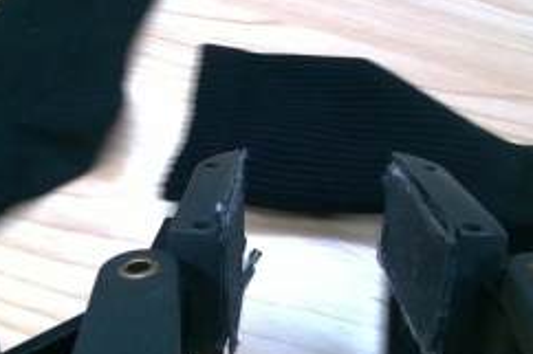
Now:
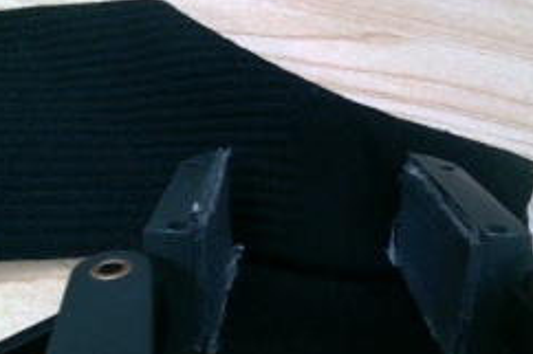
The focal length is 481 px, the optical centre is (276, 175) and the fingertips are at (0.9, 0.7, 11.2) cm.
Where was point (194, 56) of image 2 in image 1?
[398, 96]
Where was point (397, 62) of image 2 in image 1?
out of view
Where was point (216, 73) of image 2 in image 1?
[416, 109]
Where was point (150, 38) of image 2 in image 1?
[366, 81]
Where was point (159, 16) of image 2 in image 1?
[370, 69]
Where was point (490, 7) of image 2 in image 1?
out of view
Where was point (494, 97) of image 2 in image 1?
out of view
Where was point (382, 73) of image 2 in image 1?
[528, 125]
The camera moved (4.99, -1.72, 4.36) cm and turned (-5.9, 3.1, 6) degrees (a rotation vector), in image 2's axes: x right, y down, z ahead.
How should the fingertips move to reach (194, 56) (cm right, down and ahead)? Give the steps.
In image 1: (398, 96)
Lens distortion: small
Without the rotation = (398, 96) rotated by (5.9, -3.1, -6) degrees = (362, 34)
Disparity in x = 362 - 194 = 168 px
Pixels from centre = 362 - 276 = 86 px
Depth = (focal length × move right - pixels from centre × move ahead) / disparity = (481 × 4.99 - 86 × 4.36) / 168 = (2400.19 - 374.96) / 168 = 2025.23 / 168 = 12.1 cm
Right of the camera = (x - centre x) × depth / focal length = (194 - 276) × 12.1 / 481 = -2.1 cm
Down from the camera = (y - centre y) × depth / focal length = (56 - 175) × 12.1 / 481 = -3.0 cm
From the fingertips = (right, down, depth) - fingertips = (-2.1, -3.0, 12.1) - (0.9, 0.7, 11.2) = (-3.0, -3.7, 0.9) cm
Between the fingers? no
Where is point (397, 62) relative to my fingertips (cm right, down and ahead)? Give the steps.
In image 1: out of view, so can't triangulate
Depth by eye ≈ 13.9 cm
Right of the camera = (x - centre x) × depth / focal length = (397 - 276) × 13.9 / 481 = 3.5 cm
Down from the camera = (y - centre y) × depth / focal length = (62 - 175) × 13.9 / 481 = -3.3 cm
From the fingertips = (right, down, depth) - fingertips = (3.5, -3.3, 13.9) - (0.9, 0.7, 11.2) = (2.6, -4.0, 2.7) cm
Between the fingers? no
